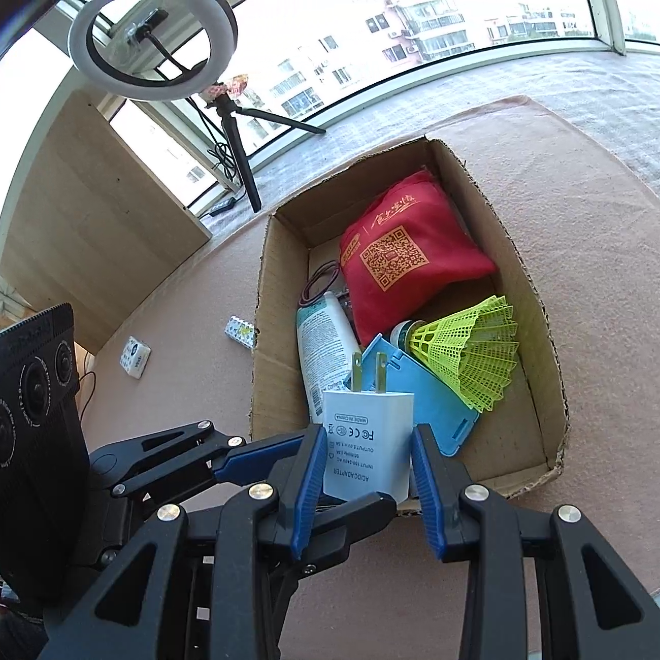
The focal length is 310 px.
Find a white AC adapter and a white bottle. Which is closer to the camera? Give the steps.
White AC adapter: at (370, 427), depth ≈ 11.7 cm
White bottle: at (328, 342), depth ≈ 21.7 cm
Compare the depths: 11.7 < 21.7
Closer to the camera: white AC adapter
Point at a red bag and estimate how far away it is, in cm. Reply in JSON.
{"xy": [406, 248], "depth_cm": 19.6}
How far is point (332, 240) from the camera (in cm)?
30.3
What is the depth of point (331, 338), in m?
0.22
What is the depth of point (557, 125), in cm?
24.2
